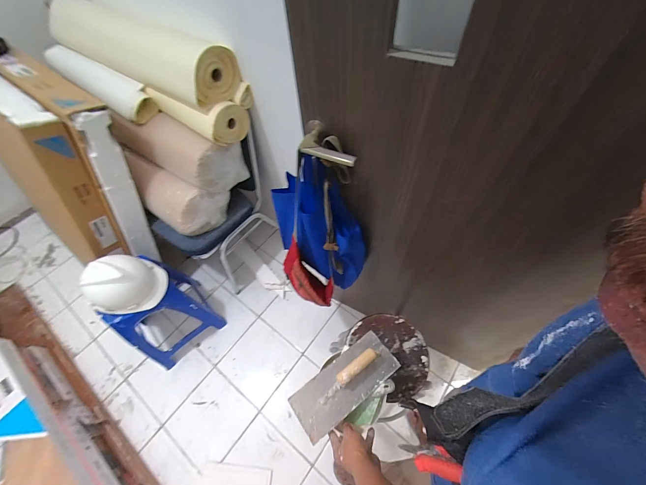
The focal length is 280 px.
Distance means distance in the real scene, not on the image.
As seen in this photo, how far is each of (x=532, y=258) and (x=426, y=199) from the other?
25.6 centimetres

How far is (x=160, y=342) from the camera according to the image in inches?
54.97

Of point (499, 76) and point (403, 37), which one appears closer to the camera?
point (499, 76)

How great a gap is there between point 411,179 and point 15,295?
203.5 cm

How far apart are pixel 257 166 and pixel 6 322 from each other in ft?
4.757

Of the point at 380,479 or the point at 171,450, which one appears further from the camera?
the point at 171,450

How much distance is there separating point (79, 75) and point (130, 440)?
1491 millimetres

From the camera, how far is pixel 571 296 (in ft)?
1.943

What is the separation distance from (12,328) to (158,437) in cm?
92.9

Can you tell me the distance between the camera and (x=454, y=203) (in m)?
0.560

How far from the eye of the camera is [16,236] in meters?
1.701

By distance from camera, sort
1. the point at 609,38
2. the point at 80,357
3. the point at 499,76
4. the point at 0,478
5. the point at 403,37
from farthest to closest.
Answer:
the point at 80,357, the point at 0,478, the point at 403,37, the point at 499,76, the point at 609,38

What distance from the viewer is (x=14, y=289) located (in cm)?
146.6

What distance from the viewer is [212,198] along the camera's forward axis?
3.543 ft

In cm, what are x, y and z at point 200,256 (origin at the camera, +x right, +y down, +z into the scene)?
(-51.7, 5.9, 116.0)

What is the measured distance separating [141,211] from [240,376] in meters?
0.828

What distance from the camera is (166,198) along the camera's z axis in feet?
3.322

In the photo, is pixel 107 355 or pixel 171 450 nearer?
pixel 171 450

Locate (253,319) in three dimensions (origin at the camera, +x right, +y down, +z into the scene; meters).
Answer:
(-0.355, 0.395, 1.403)

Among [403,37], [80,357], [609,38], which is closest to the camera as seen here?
[609,38]

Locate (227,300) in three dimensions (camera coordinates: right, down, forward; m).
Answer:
(-0.493, 0.302, 1.425)

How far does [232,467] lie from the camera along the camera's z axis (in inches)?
42.25

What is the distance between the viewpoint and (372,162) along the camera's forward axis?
1.952 feet
